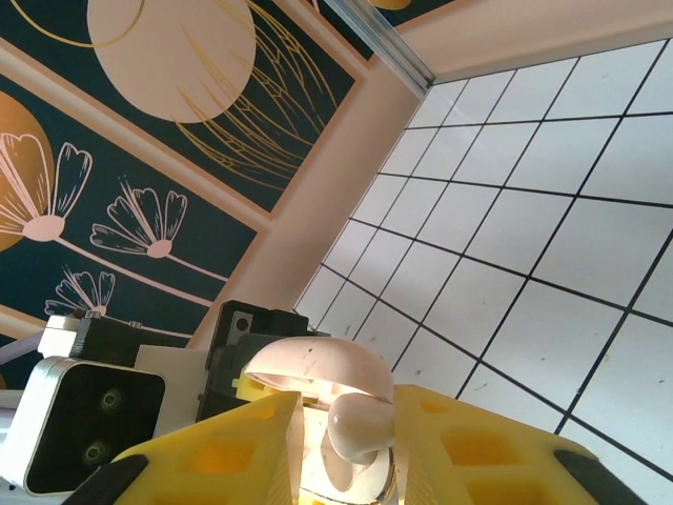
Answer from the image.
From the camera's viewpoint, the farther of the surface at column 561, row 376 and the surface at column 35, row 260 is the surface at column 35, row 260.
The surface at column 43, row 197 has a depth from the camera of 63.6 cm.
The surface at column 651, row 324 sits 32.4 cm from the camera.
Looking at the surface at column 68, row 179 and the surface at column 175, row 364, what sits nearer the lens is the surface at column 175, row 364.
